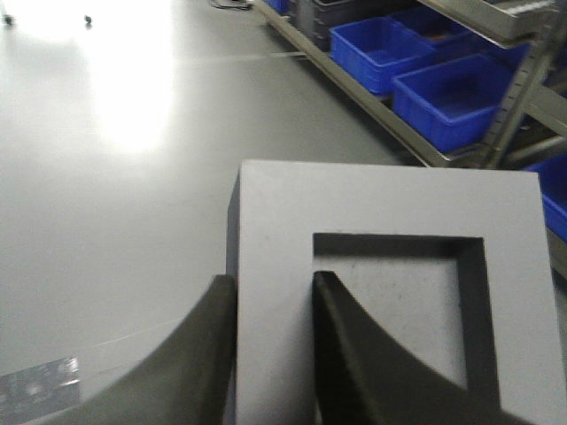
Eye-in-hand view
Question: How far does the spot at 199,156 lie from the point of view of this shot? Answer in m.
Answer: 1.817

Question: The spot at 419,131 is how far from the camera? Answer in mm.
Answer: 1733

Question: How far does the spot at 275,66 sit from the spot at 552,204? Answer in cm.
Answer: 159.2

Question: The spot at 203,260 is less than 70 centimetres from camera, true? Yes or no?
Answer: No

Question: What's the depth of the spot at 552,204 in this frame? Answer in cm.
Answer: 140.7

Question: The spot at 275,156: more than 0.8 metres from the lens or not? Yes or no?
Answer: Yes

